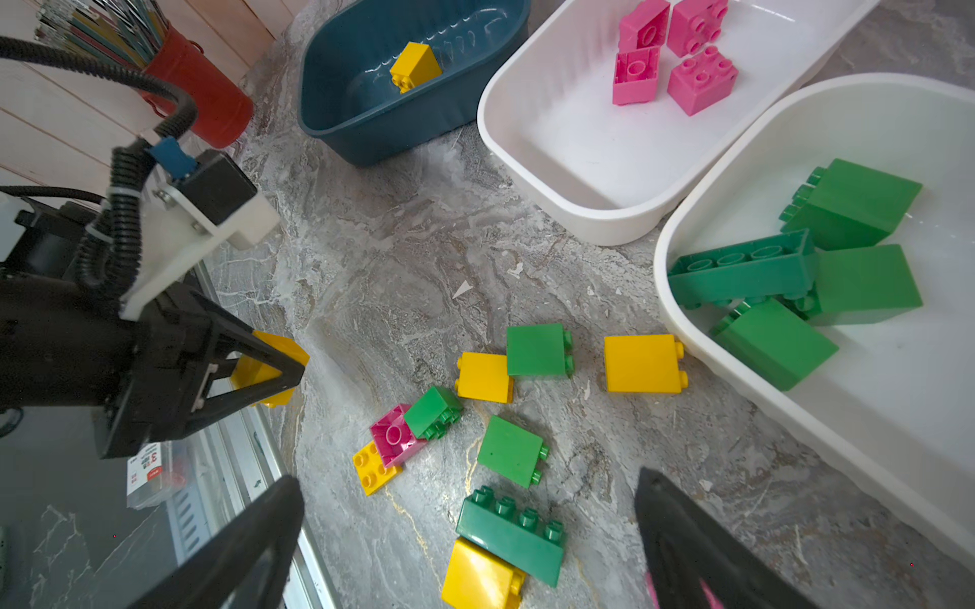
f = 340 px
### Find: distance between gripper tips and the pink cube at pixel [702, 79]. (in cm) Return JSON.
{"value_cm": 30.8}

### With respect to the gripper, is the yellow cube at pixel [641, 358] located on the left or on the right? Return JSON.
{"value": "right"}

### how far do I still have to push forward to be even with the white plastic tub at pixel [858, 396]
(in cm) Return JSON.
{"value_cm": 8.0}

### What's the left-right separation from the fingertips to the dark teal-blue rounded plastic tub at pixel [434, 110]? (in cm) Return JSON. Count right as positive.
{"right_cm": -2.3}

### how far ahead along the gripper direction is the dark teal-blue rounded plastic tub at pixel [434, 110]
(in cm) Return JSON.
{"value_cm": 29.6}

### How much farther forward along the gripper's axis is the yellow cube at pixel [641, 358] than the fingertips? (in cm) Return JSON.
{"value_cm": 10.4}

### What's the vertical misalignment between the gripper heading and the dark teal-blue rounded plastic tub at pixel [434, 110], seen in the wrist cam? (in cm) Return JSON. Use signs: + is down.
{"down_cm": -9.2}

### Which side of the fingers is the white plastic tub at pixel [858, 396] on, and how far over? (in cm) Return JSON. Positive means right.
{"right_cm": 21.9}

